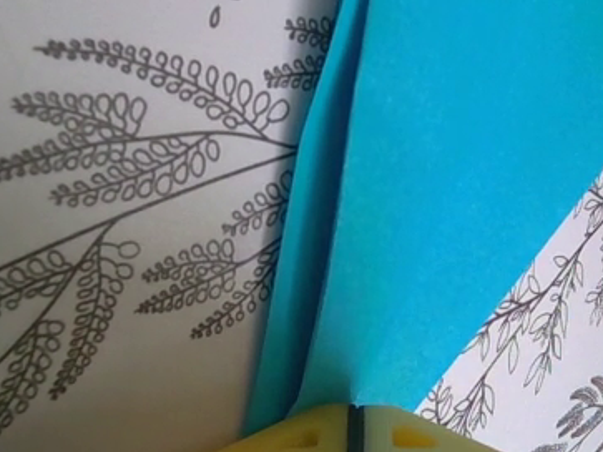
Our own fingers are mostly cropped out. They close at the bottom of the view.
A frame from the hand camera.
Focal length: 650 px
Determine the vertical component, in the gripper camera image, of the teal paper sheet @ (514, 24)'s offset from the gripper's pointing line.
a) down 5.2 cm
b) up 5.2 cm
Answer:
b)
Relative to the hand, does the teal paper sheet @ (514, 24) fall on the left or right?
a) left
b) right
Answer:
b)
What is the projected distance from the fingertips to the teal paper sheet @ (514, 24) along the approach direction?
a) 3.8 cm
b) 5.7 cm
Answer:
a)
